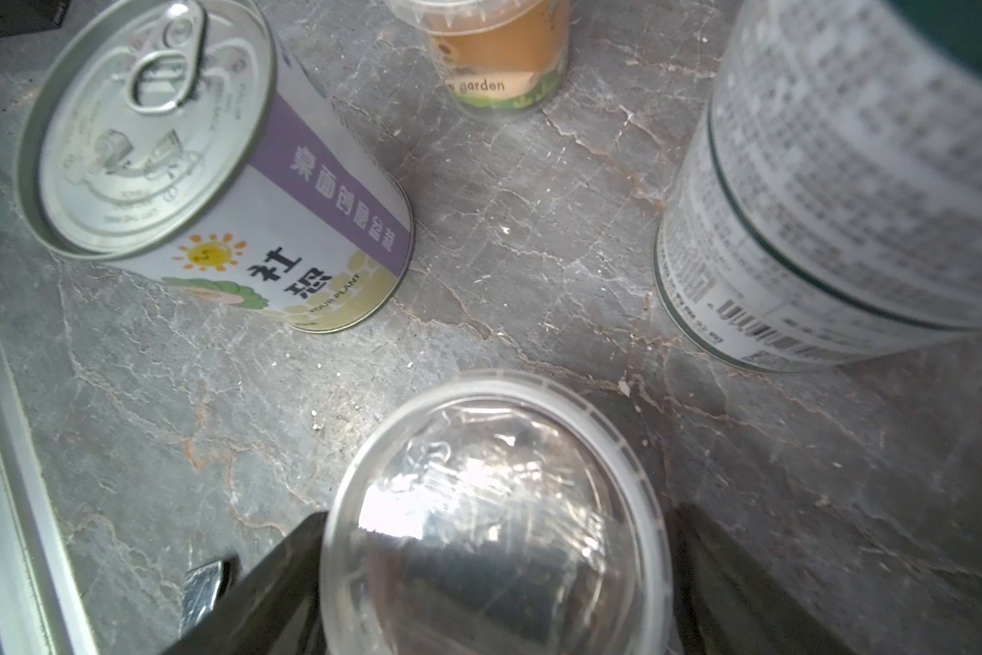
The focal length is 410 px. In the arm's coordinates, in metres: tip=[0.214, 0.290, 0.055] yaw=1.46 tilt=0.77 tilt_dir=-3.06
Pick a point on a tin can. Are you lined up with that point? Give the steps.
Tin can: at (197, 173)
Where the gripper would land, going straight down: (505, 543)
Gap right in the image ≈ -0.066 m
Gap up in the image ≈ 0.075 m
Image right, in the arm's axes = (cos(yaw), sin(yaw)) = (cos(1.46), sin(1.46)) = (0.111, 0.994)
Image up, in the arm's axes = (-sin(yaw), cos(yaw)) = (-0.994, 0.111)
Move = gap right × image right + gap up × image up = -0.066 × (0.111, 0.994) + 0.075 × (-0.994, 0.111) = (-0.082, -0.057) m
Goal = tip + move = (0.214, 0.290) + (-0.082, -0.057) = (0.132, 0.233) m
Length of the move = √((-0.082)² + (-0.057)²) = 0.100 m
Lined up (within 0.02 m)? 0.100 ≥ 0.02, so no
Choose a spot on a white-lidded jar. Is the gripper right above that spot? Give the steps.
White-lidded jar: at (488, 6)
Where the gripper would land, going straight down: (505, 543)
Gap right in the image ≈ -0.003 m
Gap up in the image ≈ 0.135 m
Image right, in the arm's axes = (cos(yaw), sin(yaw)) = (cos(1.46), sin(1.46)) = (0.111, 0.994)
Image up, in the arm's axes = (-sin(yaw), cos(yaw)) = (-0.994, 0.111)
Move = gap right × image right + gap up × image up = -0.003 × (0.111, 0.994) + 0.135 × (-0.994, 0.111) = (-0.135, 0.012) m
Goal = tip + move = (0.214, 0.290) + (-0.135, 0.012) = (0.079, 0.302) m
Length of the move = √((-0.135)² + 0.012²) = 0.136 m
Lined up (within 0.02 m)? 0.136 ≥ 0.02, so no
